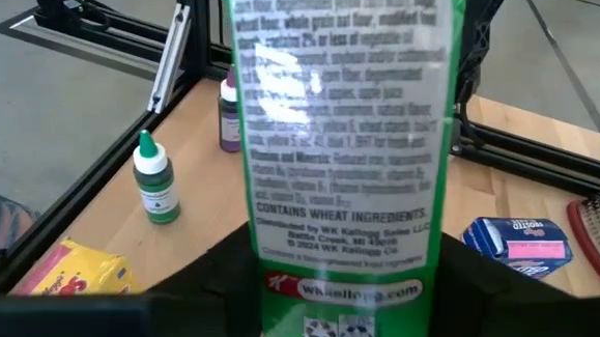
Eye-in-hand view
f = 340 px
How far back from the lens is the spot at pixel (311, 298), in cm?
7.5 cm.
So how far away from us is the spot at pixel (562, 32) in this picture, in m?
3.053 m.
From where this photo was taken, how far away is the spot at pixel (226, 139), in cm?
43.1 cm.
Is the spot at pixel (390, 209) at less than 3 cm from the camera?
No.
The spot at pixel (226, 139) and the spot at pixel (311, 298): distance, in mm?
375 mm.
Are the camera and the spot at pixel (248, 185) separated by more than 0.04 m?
Yes.
